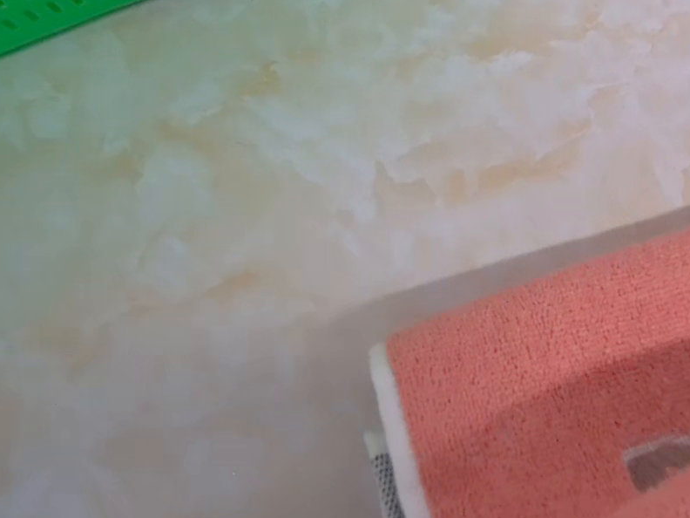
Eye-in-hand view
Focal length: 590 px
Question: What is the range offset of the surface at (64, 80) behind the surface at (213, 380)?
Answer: 0.047 m

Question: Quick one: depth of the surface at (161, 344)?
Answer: 0.208 m

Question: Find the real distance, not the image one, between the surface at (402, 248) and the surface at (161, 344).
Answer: 0.080 m

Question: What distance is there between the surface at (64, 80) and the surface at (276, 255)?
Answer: 0.103 m

